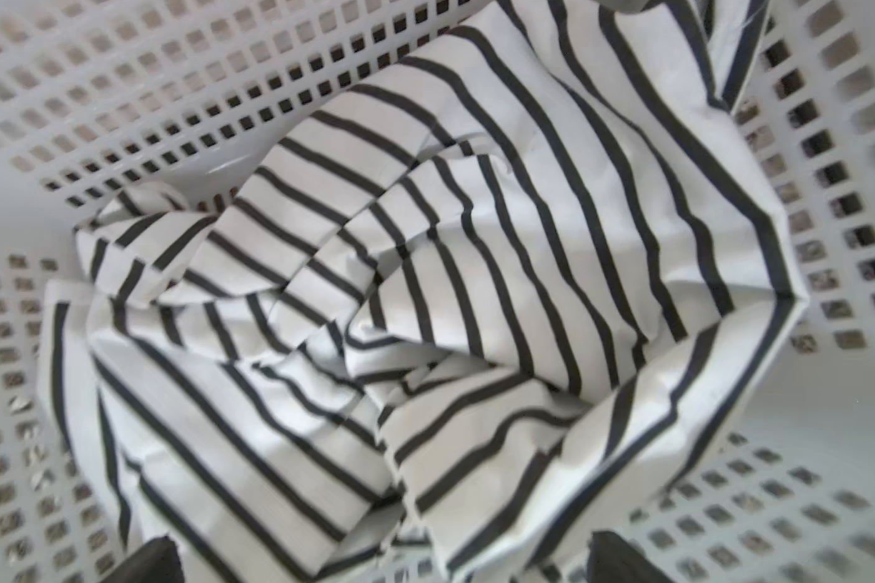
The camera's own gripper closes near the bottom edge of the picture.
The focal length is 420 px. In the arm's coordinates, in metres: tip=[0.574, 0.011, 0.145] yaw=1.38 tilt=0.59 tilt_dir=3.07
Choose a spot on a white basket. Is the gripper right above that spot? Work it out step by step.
White basket: pixel (107, 76)
Going straight down, the gripper lands at: (395, 503)
Gap right in the image: about -0.114 m
Gap up in the image: about 0.145 m
Image right, in the arm's axes = (cos(yaw), sin(yaw)) = (cos(1.38), sin(1.38)) = (0.190, 0.982)
Image up, in the arm's axes = (-sin(yaw), cos(yaw)) = (-0.982, 0.190)
Move = gap right * image right + gap up * image up = -0.114 * (0.190, 0.982) + 0.145 * (-0.982, 0.190) = (-0.164, -0.084) m
Target = tip + move = (0.574, 0.011) + (-0.164, -0.084) = (0.410, -0.073) m
Length of the move = sqrt((-0.164)^2 + (-0.084)^2) = 0.184 m
Lined up (within 0.02 m)? 0.184 >= 0.02, so no
